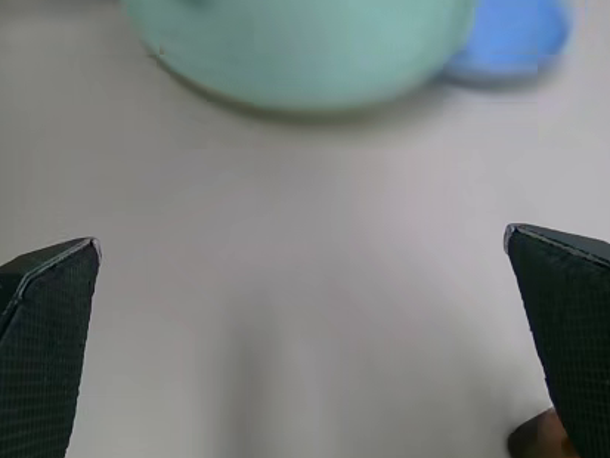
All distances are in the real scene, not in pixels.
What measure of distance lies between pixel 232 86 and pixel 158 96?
0.122 feet

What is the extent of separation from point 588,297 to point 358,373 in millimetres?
143

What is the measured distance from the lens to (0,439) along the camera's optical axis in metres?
0.061

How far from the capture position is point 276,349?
213 mm

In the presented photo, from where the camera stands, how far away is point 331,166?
278 millimetres

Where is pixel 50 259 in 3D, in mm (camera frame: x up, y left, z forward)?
(-4, 36, 79)

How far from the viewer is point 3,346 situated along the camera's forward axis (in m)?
0.062

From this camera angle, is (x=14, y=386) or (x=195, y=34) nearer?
(x=14, y=386)

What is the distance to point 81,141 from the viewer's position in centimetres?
24.4

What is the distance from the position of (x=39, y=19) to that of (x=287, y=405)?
8.80 inches

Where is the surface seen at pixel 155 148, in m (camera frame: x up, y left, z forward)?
(0.036, 0.066, 0.252)

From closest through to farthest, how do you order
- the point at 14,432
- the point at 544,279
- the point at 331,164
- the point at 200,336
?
1. the point at 14,432
2. the point at 544,279
3. the point at 200,336
4. the point at 331,164

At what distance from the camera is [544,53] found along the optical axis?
370mm

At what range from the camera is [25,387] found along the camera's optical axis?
0.067m

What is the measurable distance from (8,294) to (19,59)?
0.235 m

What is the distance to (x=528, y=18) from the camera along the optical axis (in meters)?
0.397

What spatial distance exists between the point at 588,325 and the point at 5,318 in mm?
74

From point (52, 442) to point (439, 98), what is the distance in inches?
11.82

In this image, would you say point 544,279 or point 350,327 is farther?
point 350,327

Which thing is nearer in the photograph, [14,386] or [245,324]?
[14,386]

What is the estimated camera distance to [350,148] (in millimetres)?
289

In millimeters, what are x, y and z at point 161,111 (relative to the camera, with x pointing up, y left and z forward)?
(55, 67, 266)

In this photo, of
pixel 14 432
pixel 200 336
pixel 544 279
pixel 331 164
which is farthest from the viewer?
pixel 331 164
